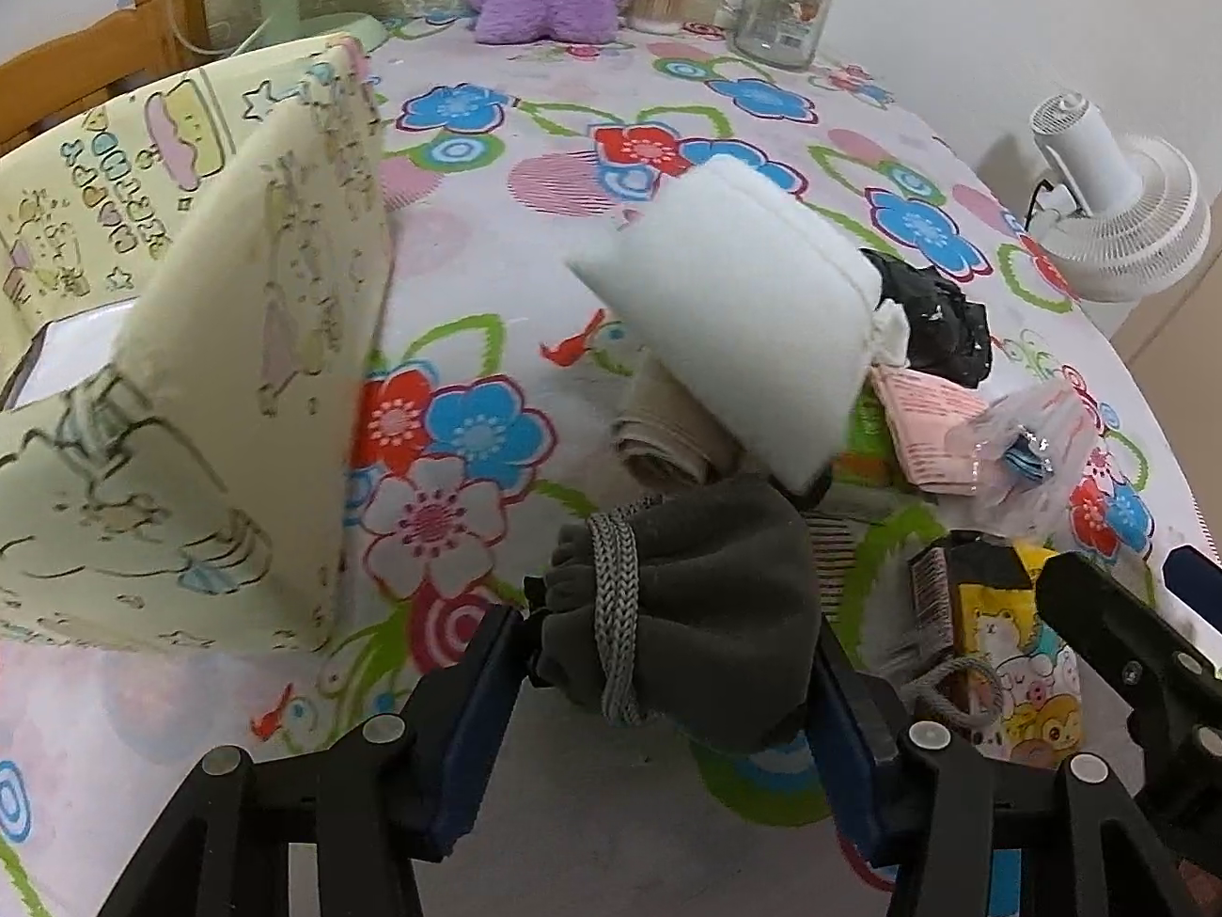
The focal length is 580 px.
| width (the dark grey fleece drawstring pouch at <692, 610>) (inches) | 2 |
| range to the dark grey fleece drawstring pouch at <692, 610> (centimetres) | 10 |
